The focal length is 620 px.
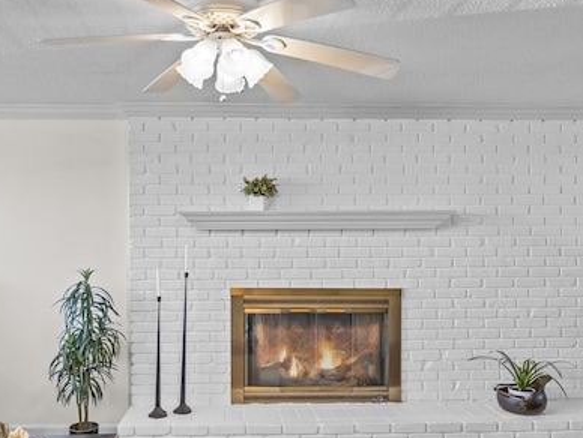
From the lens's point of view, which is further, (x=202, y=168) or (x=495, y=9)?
(x=202, y=168)

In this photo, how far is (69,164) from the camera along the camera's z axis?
13.6 ft

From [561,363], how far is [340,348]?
1490 millimetres

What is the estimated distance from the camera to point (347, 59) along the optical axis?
7.53 feet

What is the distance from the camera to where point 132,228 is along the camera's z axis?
4107 mm

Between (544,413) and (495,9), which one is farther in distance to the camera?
(544,413)

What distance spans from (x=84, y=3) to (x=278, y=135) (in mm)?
1982

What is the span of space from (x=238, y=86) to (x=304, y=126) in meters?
2.08

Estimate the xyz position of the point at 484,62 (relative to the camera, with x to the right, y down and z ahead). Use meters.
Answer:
(0.98, -0.80, 3.34)

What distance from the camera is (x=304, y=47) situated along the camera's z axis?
223cm

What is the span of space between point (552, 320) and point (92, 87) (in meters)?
3.36

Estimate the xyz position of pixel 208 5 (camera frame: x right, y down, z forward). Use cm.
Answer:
(-28, -70, 207)

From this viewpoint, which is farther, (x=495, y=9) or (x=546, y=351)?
(x=546, y=351)

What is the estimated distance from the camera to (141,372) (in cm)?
404

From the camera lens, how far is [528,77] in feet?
11.9

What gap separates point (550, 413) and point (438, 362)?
0.74 m

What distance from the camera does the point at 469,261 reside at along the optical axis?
14.2 feet

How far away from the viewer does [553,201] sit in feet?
14.5

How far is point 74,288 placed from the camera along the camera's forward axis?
13.0 feet

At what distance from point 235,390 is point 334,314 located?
2.79ft

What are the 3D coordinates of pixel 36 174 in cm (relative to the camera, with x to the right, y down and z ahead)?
(-172, -30, 412)
